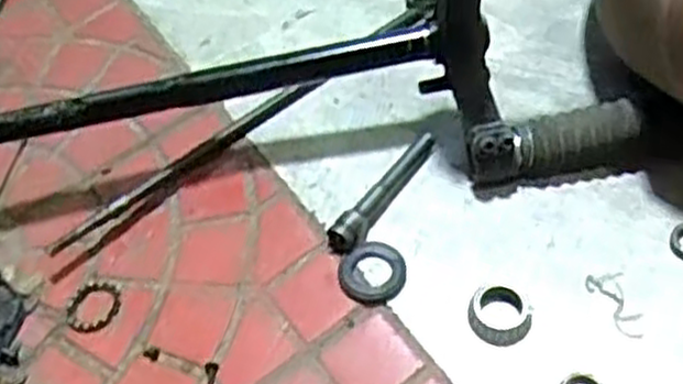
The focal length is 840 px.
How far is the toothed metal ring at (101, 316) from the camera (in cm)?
63.1
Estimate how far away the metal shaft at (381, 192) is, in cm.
66.8
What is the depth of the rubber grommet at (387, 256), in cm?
62.6
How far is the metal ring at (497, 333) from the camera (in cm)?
60.3
